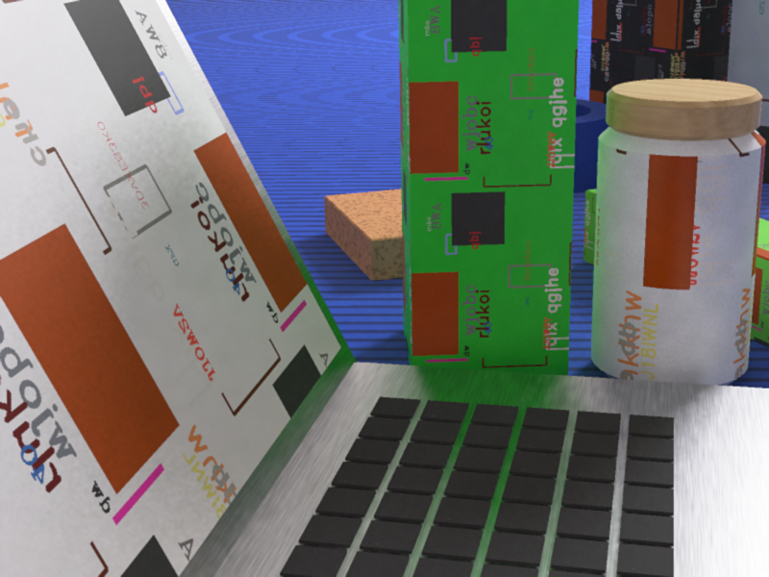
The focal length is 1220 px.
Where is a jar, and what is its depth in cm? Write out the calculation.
Pixel: (677, 231)
Edges: (666, 381), (685, 79)
Span in pixels = sqrt((685 - 666)**2 + (381 - 79)**2) = 303 px
Physical span ~ 12.4 cm
Depth = focal length * physical span / span in pixels = 1220 * 12.4 / 303 = 49.9 cm
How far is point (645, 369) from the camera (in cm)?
49.4
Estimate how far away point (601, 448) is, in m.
0.426
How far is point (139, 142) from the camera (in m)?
0.416
